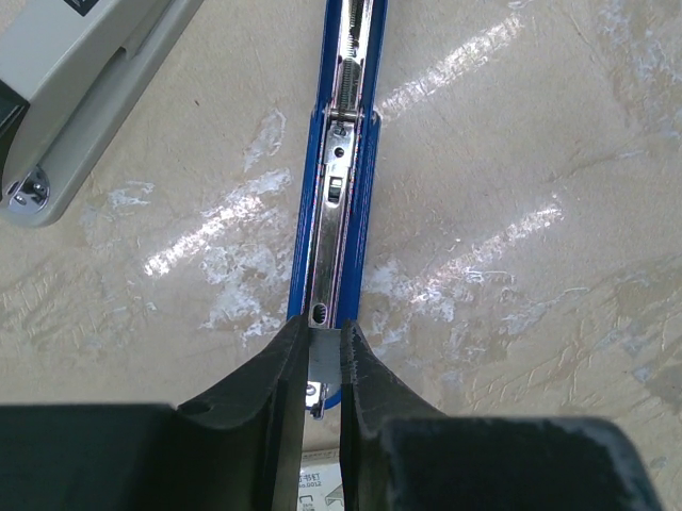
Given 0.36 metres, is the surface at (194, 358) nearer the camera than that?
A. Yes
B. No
A

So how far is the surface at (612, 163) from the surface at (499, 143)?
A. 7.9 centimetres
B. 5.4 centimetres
B

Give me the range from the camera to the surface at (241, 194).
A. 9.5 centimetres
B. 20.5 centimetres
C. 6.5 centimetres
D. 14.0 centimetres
B

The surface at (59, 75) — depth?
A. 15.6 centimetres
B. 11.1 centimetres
A

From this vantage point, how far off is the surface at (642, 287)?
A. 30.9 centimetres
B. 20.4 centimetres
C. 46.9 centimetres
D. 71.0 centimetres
B

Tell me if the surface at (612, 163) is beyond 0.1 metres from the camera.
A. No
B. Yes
B

